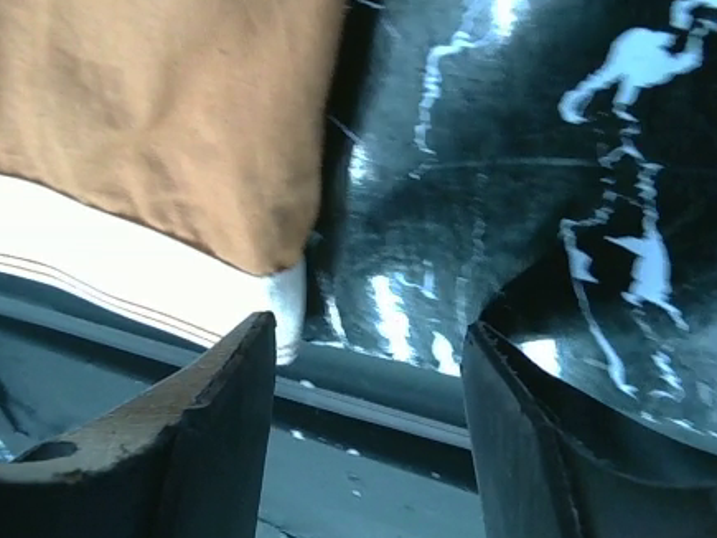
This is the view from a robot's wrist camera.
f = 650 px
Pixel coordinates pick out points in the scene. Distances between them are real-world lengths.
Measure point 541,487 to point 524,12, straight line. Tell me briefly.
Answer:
Just about 2.9 inches.
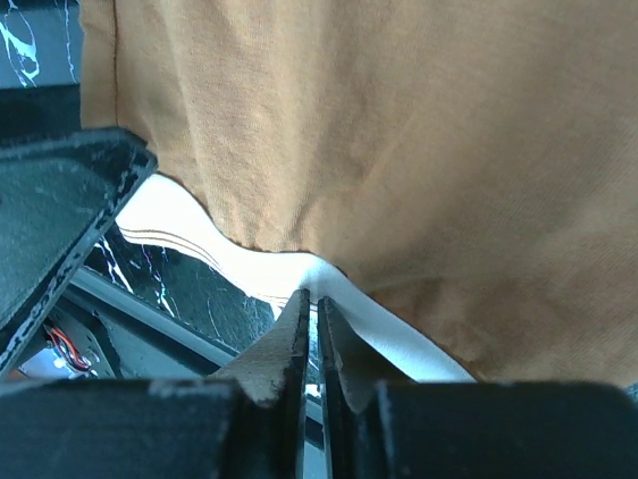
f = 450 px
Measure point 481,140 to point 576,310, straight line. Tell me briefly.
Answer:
Just about 1.7 inches.
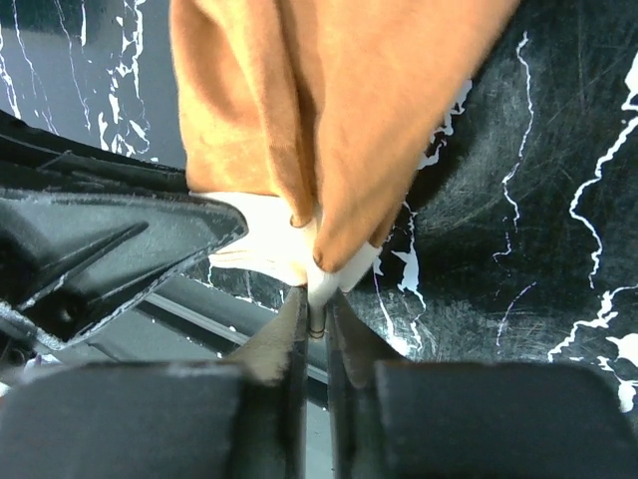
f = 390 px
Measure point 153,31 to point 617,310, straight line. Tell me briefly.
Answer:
Just about 7.7 inches.
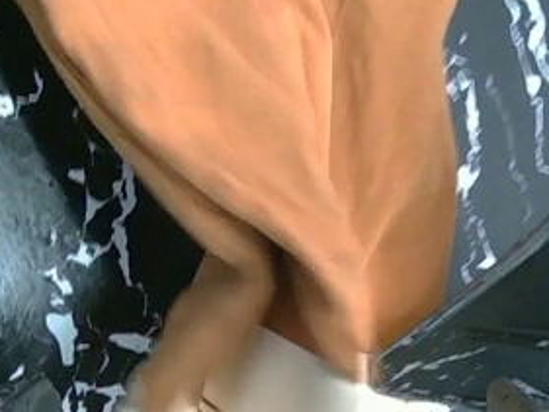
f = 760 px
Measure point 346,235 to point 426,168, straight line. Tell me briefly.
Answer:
Just about 1.8 inches.
